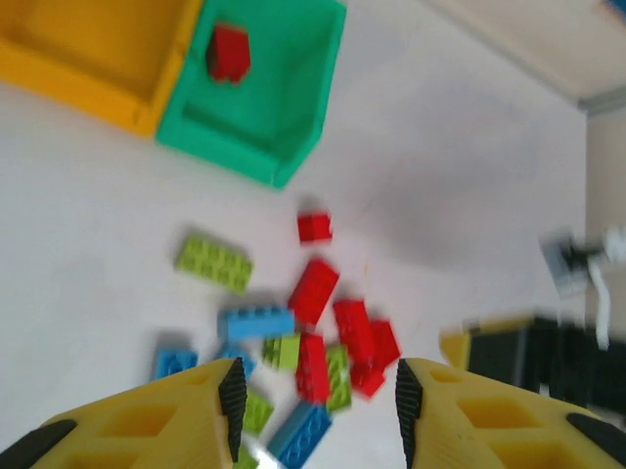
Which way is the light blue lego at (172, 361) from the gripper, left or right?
left

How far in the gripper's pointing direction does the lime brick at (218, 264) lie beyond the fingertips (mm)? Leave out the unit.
224

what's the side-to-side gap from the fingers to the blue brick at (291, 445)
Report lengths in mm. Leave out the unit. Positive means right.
-23

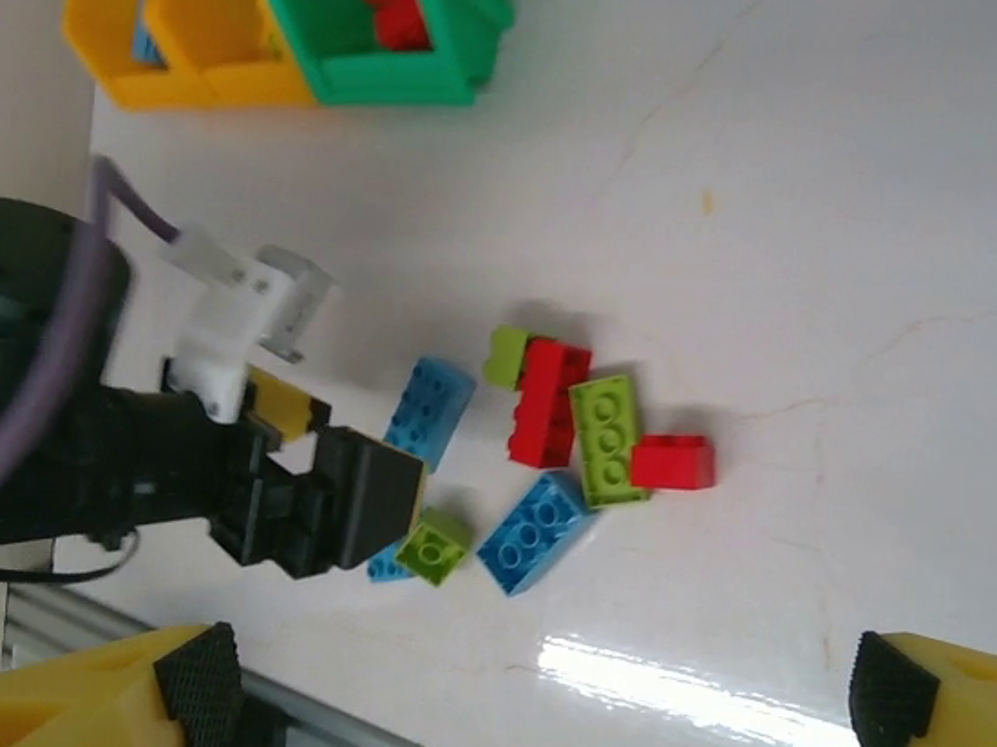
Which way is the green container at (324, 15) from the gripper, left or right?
left

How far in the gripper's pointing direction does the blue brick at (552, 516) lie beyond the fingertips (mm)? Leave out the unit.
238

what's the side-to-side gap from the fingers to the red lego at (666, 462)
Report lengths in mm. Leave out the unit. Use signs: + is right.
56

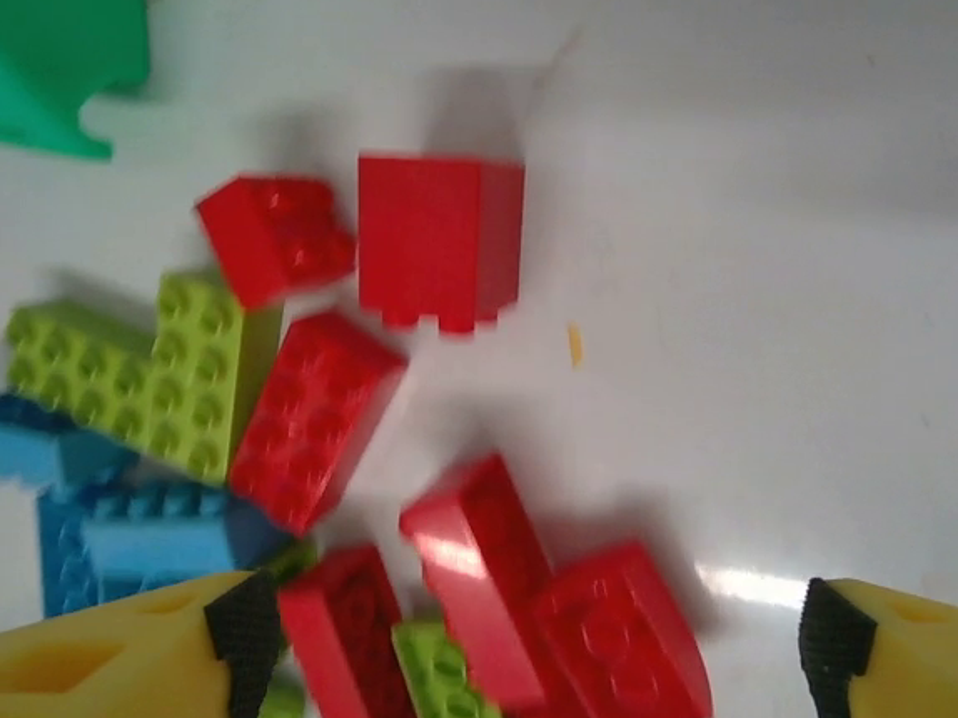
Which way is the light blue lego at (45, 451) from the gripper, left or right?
left

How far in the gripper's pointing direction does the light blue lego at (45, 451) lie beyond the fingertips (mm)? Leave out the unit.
114

